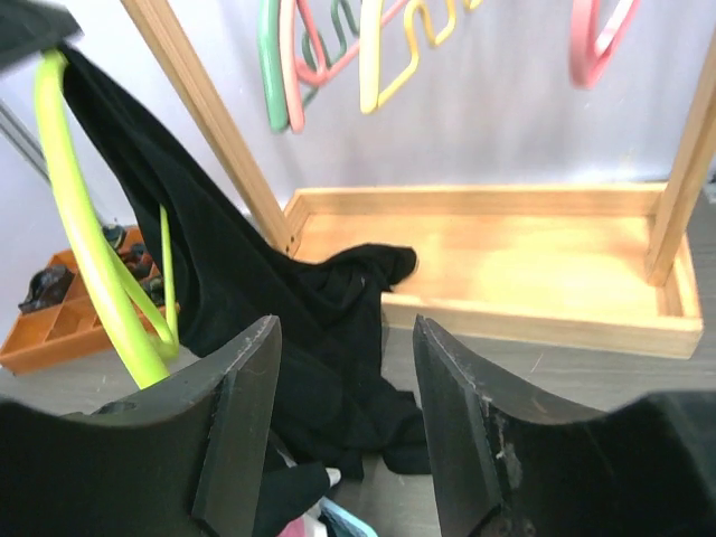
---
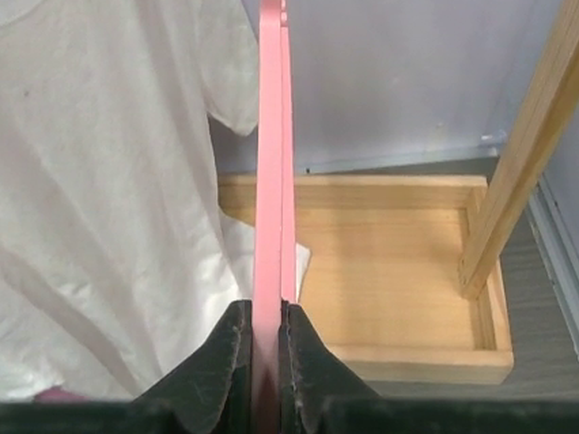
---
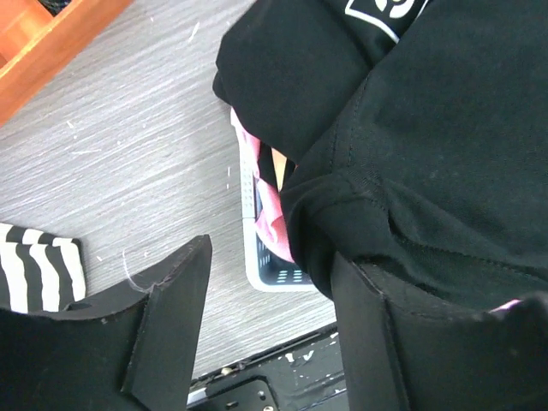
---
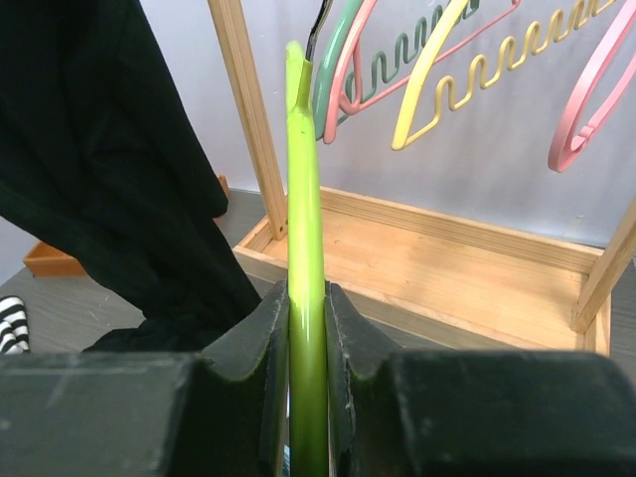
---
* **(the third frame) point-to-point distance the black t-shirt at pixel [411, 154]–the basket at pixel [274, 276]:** 190 millimeters
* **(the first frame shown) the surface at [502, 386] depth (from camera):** 85 millimeters
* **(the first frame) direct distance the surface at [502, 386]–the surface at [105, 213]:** 1090 millimeters
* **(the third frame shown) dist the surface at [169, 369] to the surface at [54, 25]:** 417 millimeters
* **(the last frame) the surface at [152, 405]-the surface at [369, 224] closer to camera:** the surface at [152, 405]
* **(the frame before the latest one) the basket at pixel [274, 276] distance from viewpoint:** 314 millimeters
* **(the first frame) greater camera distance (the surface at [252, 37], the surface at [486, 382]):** the surface at [252, 37]
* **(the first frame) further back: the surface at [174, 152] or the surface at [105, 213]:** the surface at [105, 213]
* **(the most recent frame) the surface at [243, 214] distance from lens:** 856 millimeters
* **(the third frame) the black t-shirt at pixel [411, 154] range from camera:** 160 millimeters
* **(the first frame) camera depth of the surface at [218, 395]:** 85 millimeters
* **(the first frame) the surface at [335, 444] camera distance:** 432 millimeters
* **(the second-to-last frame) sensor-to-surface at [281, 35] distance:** 200 millimeters
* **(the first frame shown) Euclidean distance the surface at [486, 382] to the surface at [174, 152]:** 290 millimeters
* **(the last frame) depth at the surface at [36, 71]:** 203 millimeters
